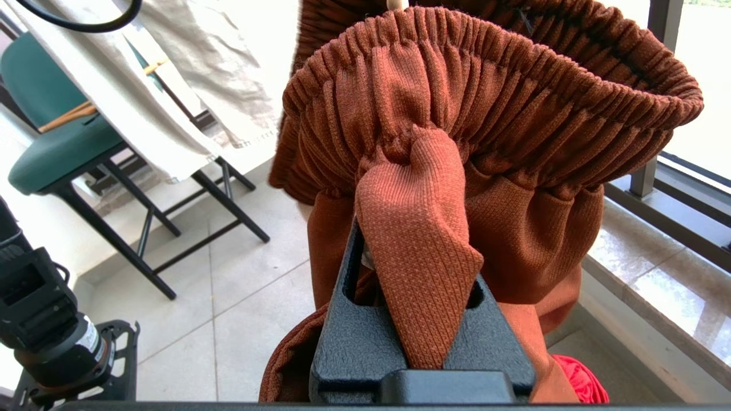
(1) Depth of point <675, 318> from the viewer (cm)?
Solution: 45.0 cm
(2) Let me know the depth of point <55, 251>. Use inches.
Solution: 63.4 in
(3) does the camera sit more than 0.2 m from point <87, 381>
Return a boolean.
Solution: True
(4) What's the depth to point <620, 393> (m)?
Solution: 0.647 m
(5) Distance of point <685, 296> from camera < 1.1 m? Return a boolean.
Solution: True
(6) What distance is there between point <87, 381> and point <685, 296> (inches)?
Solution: 31.5 in
